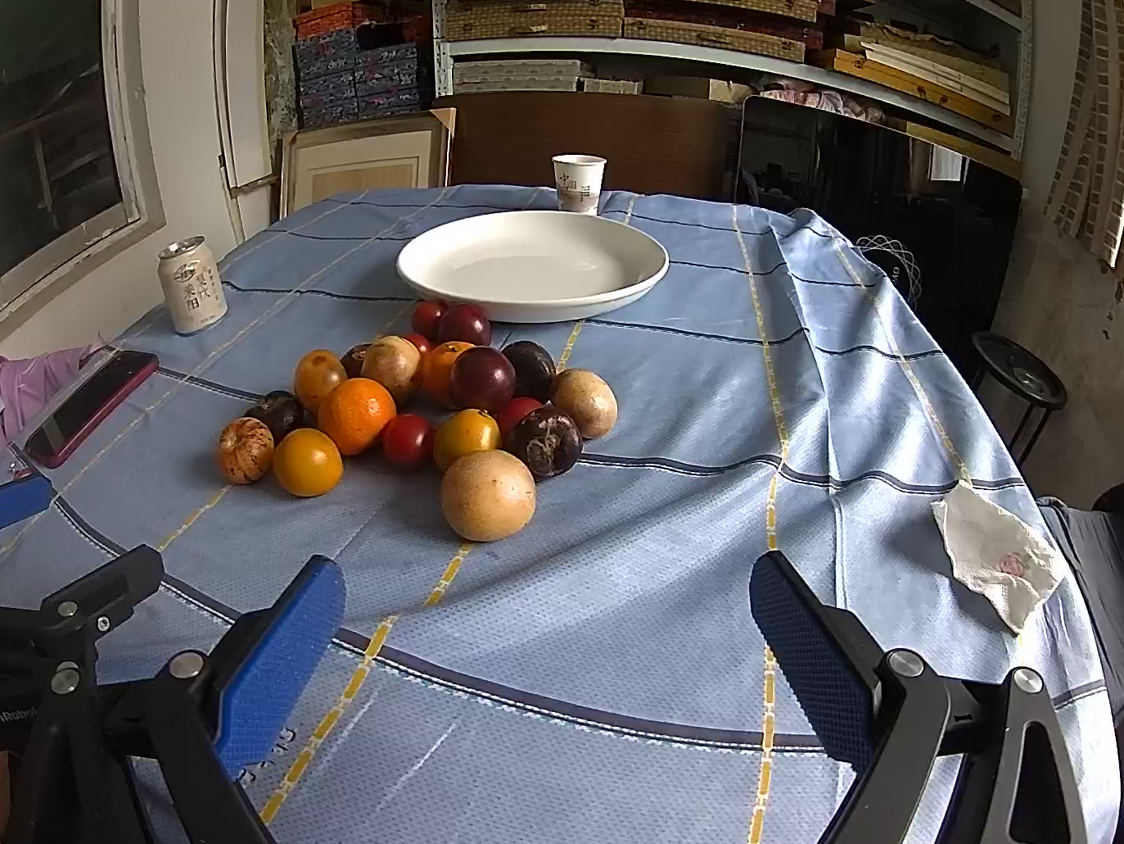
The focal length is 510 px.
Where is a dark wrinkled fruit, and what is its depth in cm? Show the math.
Position in the image: (544, 439)
Opposite edges: (523, 418), (571, 466)
Apparent span = sqrt((571 - 523)^2 + (466 - 418)^2) = 68 px
Real span ≈ 3.7 cm
Distance = focal length * real span / apparent span = 510 * 3.7 / 68 = 27.8 cm
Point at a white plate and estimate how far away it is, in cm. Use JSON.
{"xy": [526, 265], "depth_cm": 50.6}
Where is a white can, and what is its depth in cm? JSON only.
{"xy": [189, 277], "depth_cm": 39.0}
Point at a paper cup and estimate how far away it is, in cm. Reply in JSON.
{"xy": [576, 170], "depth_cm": 61.2}
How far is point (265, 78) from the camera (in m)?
1.264
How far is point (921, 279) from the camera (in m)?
1.182
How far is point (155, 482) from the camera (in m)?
0.259
